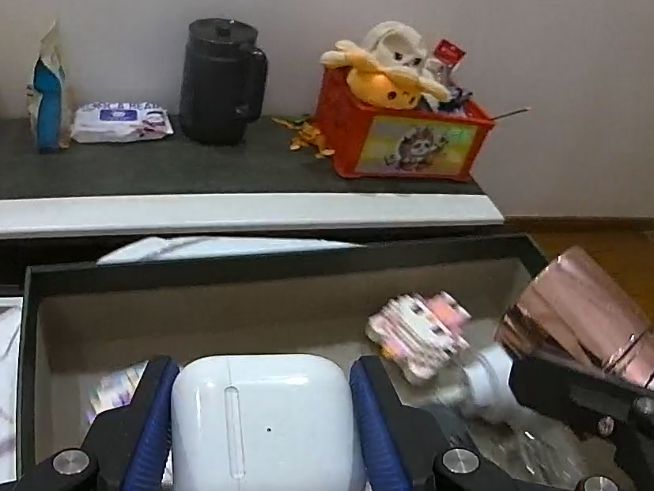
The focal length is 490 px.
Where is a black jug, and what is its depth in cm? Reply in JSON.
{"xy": [221, 83], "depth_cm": 86.2}
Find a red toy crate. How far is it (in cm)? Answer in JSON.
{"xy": [403, 135], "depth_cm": 91.2}
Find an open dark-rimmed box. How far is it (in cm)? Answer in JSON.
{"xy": [273, 265], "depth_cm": 23.2}
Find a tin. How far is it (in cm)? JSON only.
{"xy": [581, 317], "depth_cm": 14.2}
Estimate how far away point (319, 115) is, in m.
1.051
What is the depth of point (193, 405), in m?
0.101
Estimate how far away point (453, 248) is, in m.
0.261
